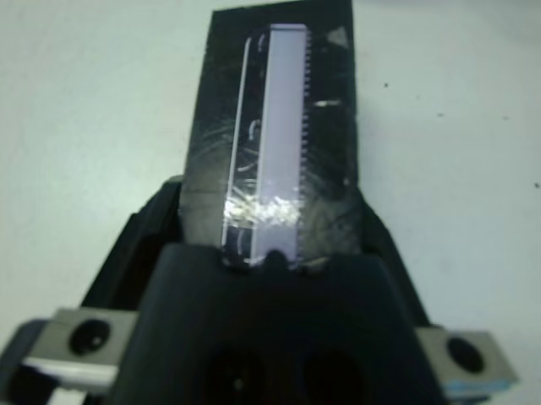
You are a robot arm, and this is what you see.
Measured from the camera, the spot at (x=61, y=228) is 91 millimeters away.
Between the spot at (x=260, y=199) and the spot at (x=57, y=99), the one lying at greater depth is the spot at (x=57, y=99).
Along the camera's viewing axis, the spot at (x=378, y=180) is 108 millimeters out.
